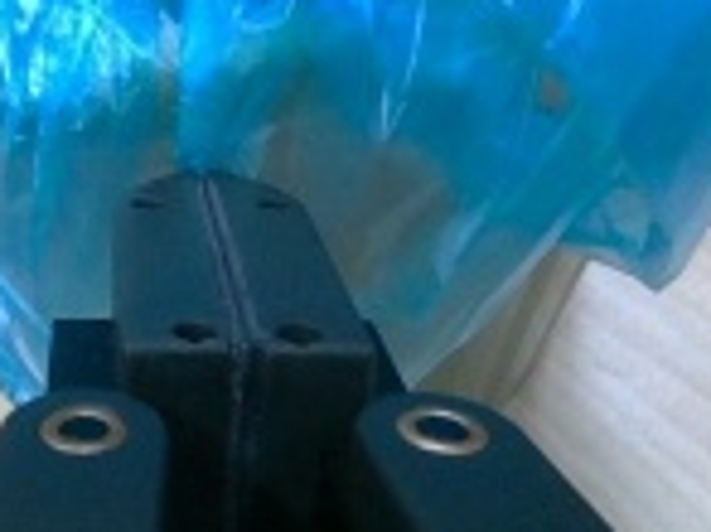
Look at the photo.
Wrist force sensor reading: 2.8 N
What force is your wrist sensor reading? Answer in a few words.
2.8 N
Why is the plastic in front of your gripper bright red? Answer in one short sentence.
The plastic isn't red; it's blue.
Can you tell if the point at (321, 365) is closer to the camera than the point at (7, 166)?
yes
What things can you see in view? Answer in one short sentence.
I can see my dark gripper, some shiny translucent blue plastic, and a pale surface at the right.
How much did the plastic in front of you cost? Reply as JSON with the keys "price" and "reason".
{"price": null, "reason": "The photo doesn't show what the plastic cost, so I can't tell."}
How far back from the lens is the point at (316, 147), in mm? Reply in plain English.
117 mm from the camera.
